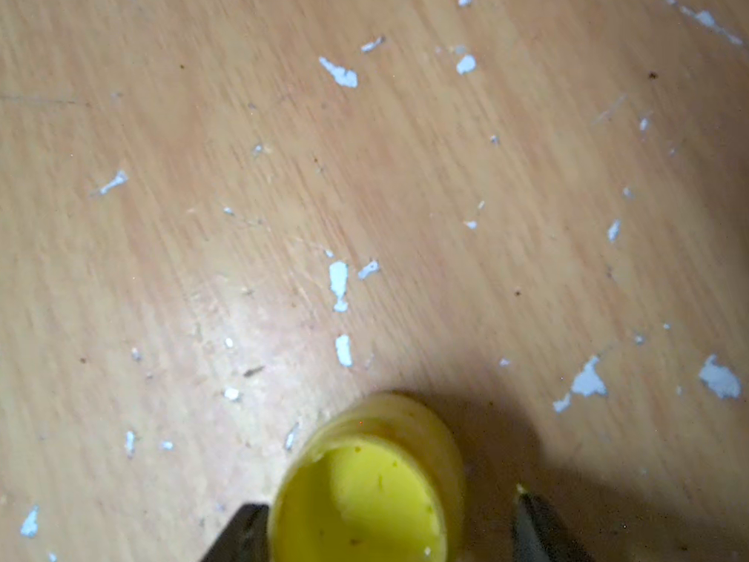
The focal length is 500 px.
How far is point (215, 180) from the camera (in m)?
0.129
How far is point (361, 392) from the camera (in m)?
0.115
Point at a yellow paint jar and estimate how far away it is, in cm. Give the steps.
Pixel: (367, 512)
Endpoints: (286, 474), (454, 561)
Size in the image = √((454 - 286)² + (561 - 474)²) = 189 px
True size ≈ 3.1 cm
Distance = focal length × true size / size in the image = 500 × 3.1 / 189 = 8.2 cm
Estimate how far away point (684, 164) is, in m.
0.108
